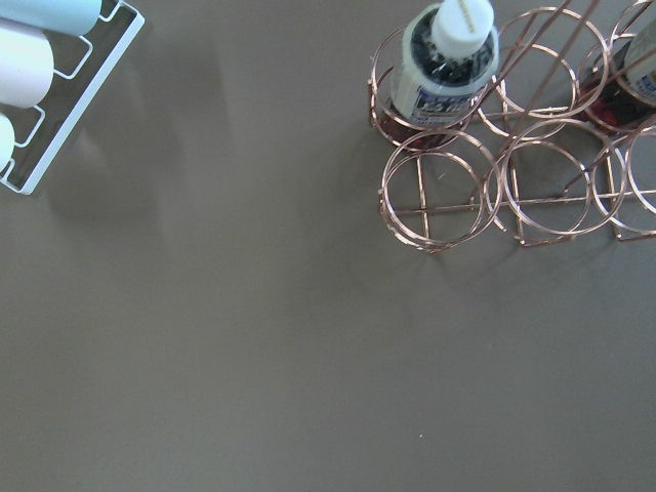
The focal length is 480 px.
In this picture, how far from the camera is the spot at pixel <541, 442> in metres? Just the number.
0.435

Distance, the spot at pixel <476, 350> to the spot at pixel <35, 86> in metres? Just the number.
0.476

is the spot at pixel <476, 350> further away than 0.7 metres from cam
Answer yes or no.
no

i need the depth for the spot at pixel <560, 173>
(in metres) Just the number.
0.453

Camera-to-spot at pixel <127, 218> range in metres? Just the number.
0.486

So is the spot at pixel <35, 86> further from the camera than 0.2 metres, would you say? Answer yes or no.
yes

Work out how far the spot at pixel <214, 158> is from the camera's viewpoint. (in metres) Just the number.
0.483

